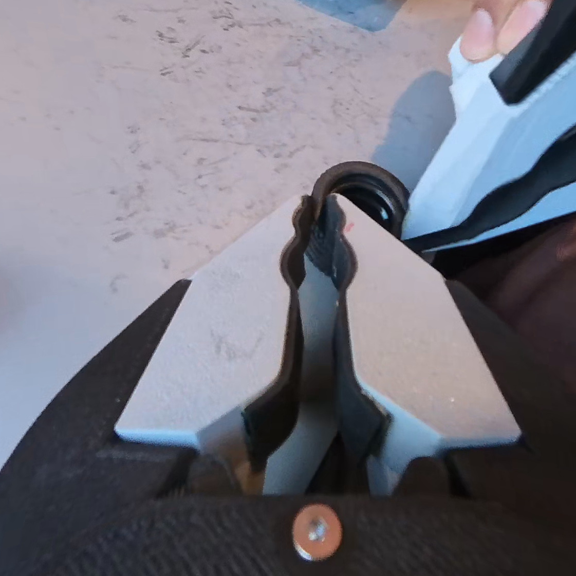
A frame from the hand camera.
1. At what distance from the camera does the spot at column 364, row 537 appear? Use meters. Reply in plain English.
About 0.052 m from the camera.
2. How far away does the spot at column 494, row 143 sit from the point where this was shot? Use meters. Reply in plain English.
It's about 0.104 m away.
3. Estimate how far the spot at column 417, row 376 lies from the spot at column 359, row 347 in the physical scene. Use meters. Reply in plain English.
Around 0.012 m, point to point.
4. Which is nearer in depth, the spot at column 564, row 180 or the spot at column 47, row 57? Reply in plain English.
The spot at column 564, row 180 is in front.
5. Does the spot at column 327, row 230 lie farther from the camera than the spot at column 359, row 347?
yes
6. distance camera the spot at column 417, row 376
Use meters. Reply in plain English.
Approximately 0.074 m.
